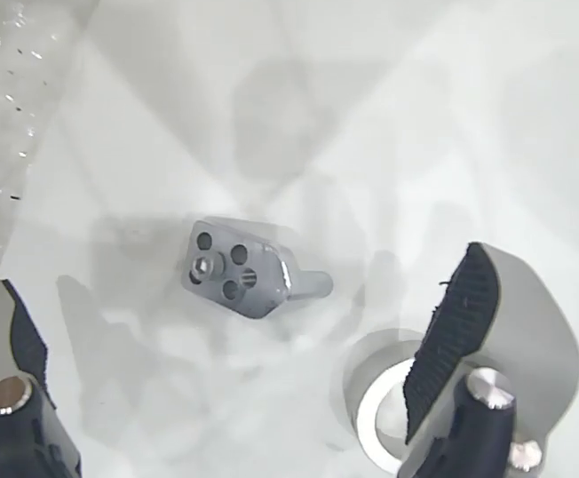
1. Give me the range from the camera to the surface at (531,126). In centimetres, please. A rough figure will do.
Approx. 16 cm
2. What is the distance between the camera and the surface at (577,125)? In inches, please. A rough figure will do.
Approx. 6 in
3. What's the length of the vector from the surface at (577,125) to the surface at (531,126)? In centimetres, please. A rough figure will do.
Approx. 2 cm
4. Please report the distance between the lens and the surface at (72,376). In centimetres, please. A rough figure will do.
Approx. 16 cm
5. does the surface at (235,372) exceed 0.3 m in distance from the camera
No
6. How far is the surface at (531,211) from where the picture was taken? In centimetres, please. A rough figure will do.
Approx. 16 cm
